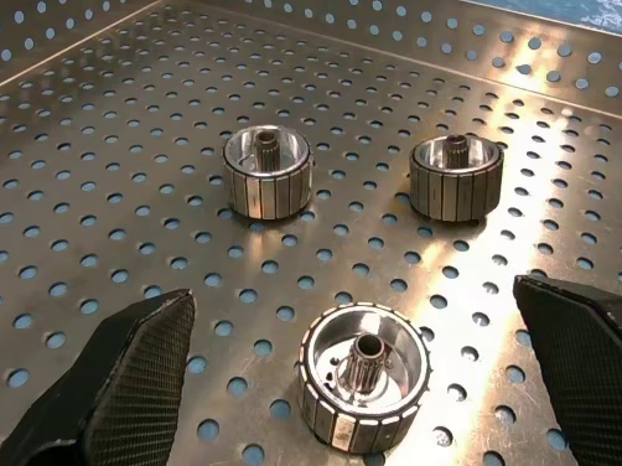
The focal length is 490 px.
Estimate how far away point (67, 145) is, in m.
0.274
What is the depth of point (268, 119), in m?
0.294
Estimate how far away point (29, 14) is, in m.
0.312
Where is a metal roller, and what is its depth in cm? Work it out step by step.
Position in the image: (455, 170)
Opposite edges: (410, 178), (501, 178)
Size in the image = 501 - 410 = 91 px
Physical size ~ 4.1 cm
Distance = focal length * physical size / size in the image = 490 * 4.1 / 91 = 22.1 cm
